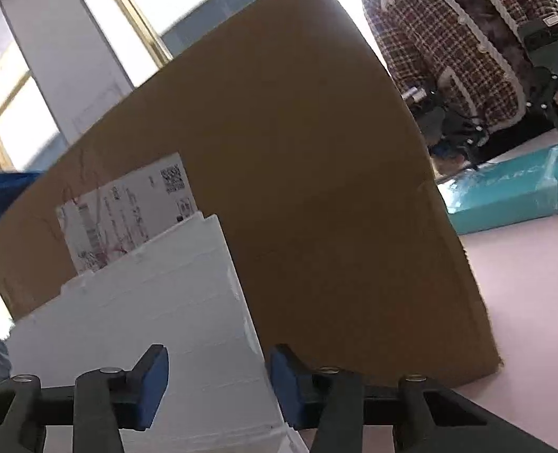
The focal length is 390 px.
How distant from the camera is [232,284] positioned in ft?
0.590

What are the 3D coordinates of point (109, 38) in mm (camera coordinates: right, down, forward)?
(-751, -905, 1585)

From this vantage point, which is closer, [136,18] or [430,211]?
[430,211]

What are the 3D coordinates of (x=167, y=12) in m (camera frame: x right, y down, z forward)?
(-0.838, -1.793, 2.842)

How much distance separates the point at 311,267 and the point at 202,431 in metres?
0.130

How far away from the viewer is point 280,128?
240mm

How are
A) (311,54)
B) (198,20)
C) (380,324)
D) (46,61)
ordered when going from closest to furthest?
(311,54), (380,324), (46,61), (198,20)

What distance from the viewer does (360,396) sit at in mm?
83

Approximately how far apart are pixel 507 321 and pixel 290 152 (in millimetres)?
217

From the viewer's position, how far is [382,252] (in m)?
0.245

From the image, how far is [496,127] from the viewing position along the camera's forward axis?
828 millimetres

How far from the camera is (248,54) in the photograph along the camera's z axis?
9.24 inches

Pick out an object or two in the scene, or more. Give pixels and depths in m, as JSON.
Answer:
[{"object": "teal flat box", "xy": [534, 186], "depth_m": 0.410}, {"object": "person", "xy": [460, 12], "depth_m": 0.768}]

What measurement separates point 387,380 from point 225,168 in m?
0.192

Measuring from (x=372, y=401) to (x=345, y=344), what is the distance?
0.625ft

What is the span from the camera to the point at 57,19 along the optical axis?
1.583 metres

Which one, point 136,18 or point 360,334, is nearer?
point 360,334

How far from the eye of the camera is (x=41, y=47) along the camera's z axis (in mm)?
1645
